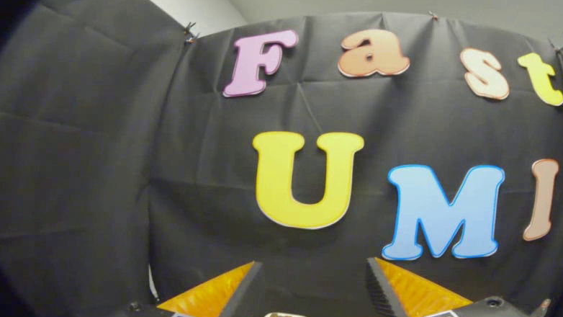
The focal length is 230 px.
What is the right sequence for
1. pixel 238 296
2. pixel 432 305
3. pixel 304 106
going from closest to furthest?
pixel 432 305
pixel 238 296
pixel 304 106

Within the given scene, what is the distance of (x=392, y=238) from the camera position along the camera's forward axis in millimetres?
579

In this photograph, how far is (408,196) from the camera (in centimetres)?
57.1

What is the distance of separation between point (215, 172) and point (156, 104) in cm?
50.4

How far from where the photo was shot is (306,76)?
2.618 feet

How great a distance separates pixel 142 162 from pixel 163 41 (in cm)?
68.0

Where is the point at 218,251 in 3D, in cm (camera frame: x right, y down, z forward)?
(-23.8, 37.5, 75.3)

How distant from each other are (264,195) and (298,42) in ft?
2.303

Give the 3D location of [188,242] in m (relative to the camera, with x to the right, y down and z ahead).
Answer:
(-0.374, 0.364, 0.795)

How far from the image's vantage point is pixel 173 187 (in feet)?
2.807

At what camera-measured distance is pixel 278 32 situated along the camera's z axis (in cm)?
88.4

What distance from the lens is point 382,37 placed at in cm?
70.2

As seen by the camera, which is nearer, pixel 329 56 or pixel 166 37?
pixel 329 56

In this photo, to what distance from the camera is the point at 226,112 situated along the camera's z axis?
2.857 ft

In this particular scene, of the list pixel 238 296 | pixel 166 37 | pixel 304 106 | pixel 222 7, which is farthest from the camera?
pixel 222 7

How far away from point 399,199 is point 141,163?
38.88 inches

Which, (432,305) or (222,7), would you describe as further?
(222,7)

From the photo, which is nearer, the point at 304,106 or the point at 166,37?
the point at 304,106

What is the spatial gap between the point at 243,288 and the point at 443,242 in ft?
2.093

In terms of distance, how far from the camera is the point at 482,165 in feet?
1.552

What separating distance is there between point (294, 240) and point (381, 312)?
0.623 m

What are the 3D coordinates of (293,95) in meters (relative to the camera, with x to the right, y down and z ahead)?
(0.039, -0.258, 0.801)

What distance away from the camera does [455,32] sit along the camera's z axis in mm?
572
